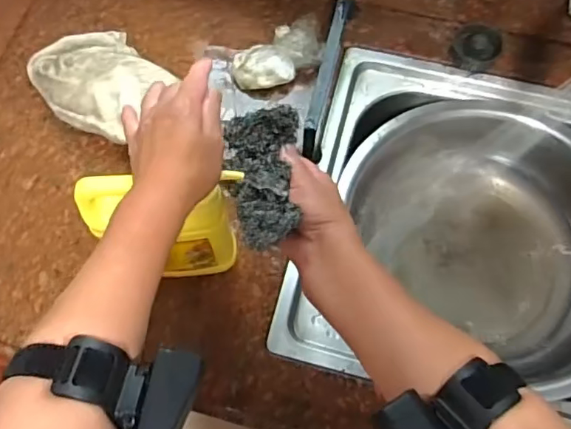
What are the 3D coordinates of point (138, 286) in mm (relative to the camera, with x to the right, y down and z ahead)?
(-97, 48, 347)

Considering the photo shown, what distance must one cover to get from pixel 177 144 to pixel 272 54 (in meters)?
0.350

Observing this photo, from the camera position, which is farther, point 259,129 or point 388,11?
point 388,11

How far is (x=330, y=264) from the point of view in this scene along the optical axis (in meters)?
0.421

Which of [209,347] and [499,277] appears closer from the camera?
[209,347]

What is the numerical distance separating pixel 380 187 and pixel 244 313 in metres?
0.281

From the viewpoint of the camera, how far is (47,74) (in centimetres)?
67.4

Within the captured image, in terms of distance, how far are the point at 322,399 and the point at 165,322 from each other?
197 millimetres

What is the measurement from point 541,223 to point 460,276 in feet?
0.428

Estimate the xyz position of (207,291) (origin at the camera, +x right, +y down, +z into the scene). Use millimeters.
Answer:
(-91, 90, 618)

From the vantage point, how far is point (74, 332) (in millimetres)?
317

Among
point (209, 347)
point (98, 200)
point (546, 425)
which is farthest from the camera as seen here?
point (209, 347)

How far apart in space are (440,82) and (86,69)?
46.3 centimetres

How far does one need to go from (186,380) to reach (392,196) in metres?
0.485

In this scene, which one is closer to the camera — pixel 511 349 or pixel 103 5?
pixel 511 349

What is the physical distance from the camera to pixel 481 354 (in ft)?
1.173

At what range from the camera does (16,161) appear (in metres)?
0.673

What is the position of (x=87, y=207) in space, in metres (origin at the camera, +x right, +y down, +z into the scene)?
(-0.174, -0.006, 0.459)

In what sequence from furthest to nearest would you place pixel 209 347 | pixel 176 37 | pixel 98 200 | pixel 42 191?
pixel 176 37, pixel 42 191, pixel 209 347, pixel 98 200

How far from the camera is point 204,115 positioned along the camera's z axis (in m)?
0.423

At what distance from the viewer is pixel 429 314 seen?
38.1cm

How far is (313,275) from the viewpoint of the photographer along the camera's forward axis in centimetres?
43.1

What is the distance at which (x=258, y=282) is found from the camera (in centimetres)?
61.6
